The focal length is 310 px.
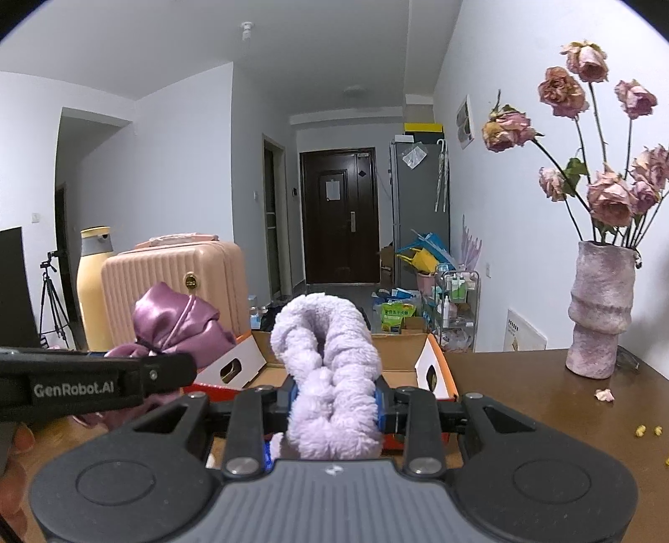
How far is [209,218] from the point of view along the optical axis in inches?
104.68

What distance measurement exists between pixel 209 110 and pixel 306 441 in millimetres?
3193

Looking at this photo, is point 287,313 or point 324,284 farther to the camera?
point 324,284

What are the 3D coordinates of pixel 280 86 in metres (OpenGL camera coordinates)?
(-0.652, 2.546, -3.014)

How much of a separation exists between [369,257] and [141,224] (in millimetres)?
3278

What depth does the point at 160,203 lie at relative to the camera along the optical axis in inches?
105.46

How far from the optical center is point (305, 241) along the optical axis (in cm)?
484.3

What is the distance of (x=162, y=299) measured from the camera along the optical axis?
0.167m

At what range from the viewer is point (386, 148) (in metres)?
4.263

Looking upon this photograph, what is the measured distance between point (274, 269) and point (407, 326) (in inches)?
87.75

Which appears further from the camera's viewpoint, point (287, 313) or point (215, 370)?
point (215, 370)

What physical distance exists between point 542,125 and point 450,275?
46.87 inches

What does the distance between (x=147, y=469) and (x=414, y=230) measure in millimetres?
2999

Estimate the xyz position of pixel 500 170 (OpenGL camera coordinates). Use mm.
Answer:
(868, 685, -1364)

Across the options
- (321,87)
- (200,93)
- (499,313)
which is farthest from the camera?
(321,87)

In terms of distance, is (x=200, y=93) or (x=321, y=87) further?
(x=321, y=87)

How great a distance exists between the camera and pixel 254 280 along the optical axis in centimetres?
321.9

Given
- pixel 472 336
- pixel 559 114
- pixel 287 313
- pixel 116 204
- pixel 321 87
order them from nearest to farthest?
pixel 287 313 < pixel 559 114 < pixel 472 336 < pixel 116 204 < pixel 321 87

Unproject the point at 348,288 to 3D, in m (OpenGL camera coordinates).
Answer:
(0.203, 0.183, -4.666)

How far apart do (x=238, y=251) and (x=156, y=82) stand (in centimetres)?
321.1

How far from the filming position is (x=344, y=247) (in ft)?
15.704

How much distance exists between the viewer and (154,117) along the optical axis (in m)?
2.461

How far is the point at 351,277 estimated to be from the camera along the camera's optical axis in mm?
4893
